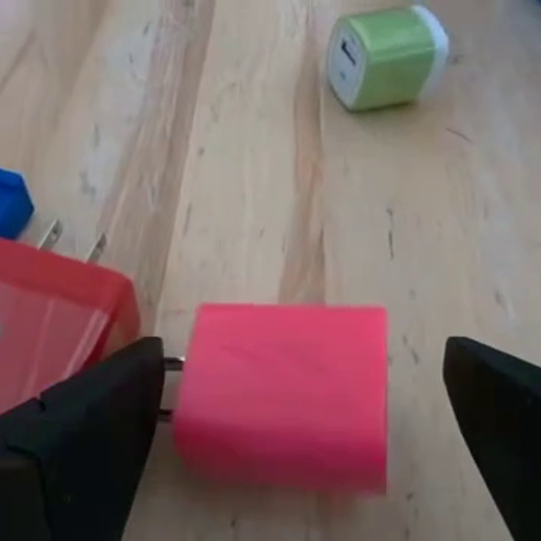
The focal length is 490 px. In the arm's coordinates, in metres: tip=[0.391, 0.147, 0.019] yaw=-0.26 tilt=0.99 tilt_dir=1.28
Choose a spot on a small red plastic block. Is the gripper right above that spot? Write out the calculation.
Small red plastic block: pixel (281, 404)
Spot straight below the gripper: (303, 354)
Offset right in the picture ≈ -0.006 m
Offset up in the picture ≈ -0.016 m
Picture right, in the arm's axes = (cos(yaw), sin(yaw)) = (cos(-0.26), sin(-0.26)) = (0.966, -0.257)
Picture up, in the arm's axes = (-sin(yaw), cos(yaw)) = (0.257, 0.966)
Move = offset right × picture right + offset up × picture up = -0.006 × (0.966, -0.257) + (-0.016) × (0.257, 0.966) = (-0.010, -0.014) m
New position = tip + move = (0.391, 0.147) + (-0.010, -0.014) = (0.381, 0.133) m
Length of the move = √((-0.010)² + (-0.014)²) = 0.017 m
Lined up (within 0.02 m)? 0.017 < 0.02, so yes
